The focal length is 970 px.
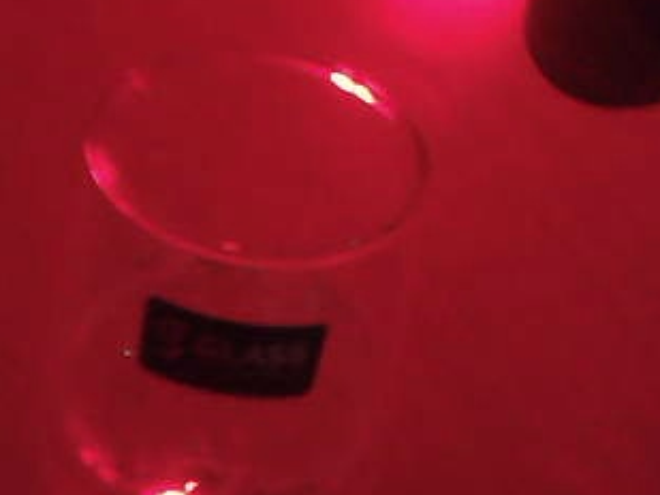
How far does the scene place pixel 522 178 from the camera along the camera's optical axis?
1.770 feet

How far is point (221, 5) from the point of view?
24.44 inches

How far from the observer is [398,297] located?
457mm

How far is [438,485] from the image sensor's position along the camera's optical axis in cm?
38.6

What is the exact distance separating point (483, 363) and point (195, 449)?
0.942 ft

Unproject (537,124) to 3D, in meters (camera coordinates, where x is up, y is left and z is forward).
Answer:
(0.073, -0.123, 0.581)

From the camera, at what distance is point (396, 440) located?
0.398 meters

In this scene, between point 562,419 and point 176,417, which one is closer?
point 176,417

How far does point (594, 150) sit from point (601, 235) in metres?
0.076

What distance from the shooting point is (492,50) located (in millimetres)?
636

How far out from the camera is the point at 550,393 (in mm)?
431

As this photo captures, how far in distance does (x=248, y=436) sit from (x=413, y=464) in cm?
24.0

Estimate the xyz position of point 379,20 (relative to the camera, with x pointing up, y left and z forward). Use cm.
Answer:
(15.1, -3.2, 64.0)

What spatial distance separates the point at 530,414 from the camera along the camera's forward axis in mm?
420

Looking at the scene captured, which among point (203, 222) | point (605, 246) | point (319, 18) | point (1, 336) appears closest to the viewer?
point (203, 222)

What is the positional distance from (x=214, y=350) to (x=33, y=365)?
0.267m

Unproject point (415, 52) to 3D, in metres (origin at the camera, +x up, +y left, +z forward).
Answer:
(0.125, -0.054, 0.618)

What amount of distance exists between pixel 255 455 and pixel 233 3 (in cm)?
50.0

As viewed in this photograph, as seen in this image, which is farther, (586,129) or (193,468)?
(586,129)

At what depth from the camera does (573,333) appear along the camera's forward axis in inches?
18.09

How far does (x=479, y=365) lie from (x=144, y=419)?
289 mm

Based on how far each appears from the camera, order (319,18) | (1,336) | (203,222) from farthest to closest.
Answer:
(319,18)
(1,336)
(203,222)

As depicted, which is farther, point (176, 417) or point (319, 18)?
point (319, 18)
